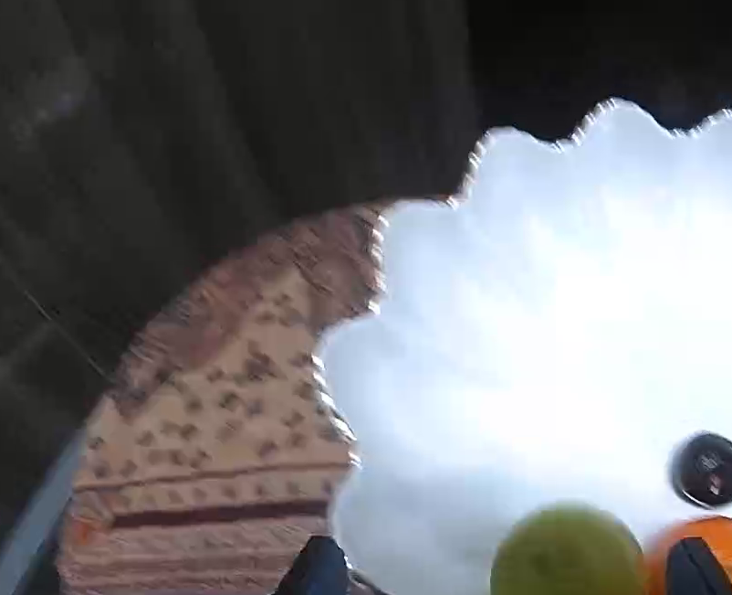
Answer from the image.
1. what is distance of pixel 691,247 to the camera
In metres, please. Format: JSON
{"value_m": 0.231}
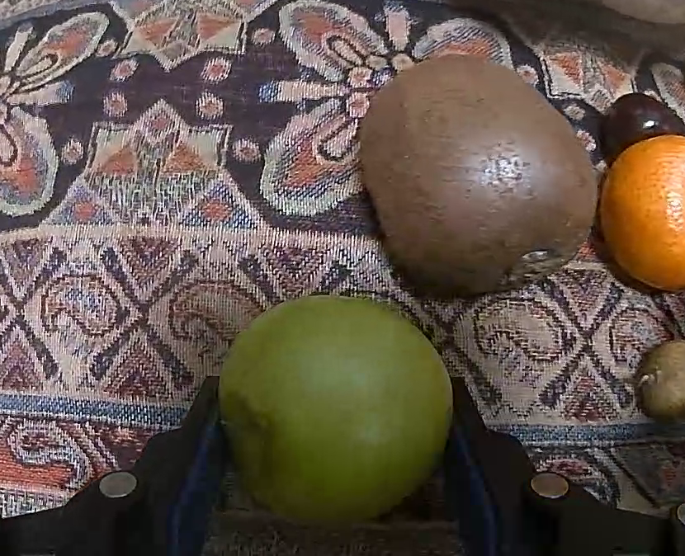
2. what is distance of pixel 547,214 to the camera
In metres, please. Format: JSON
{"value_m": 0.103}
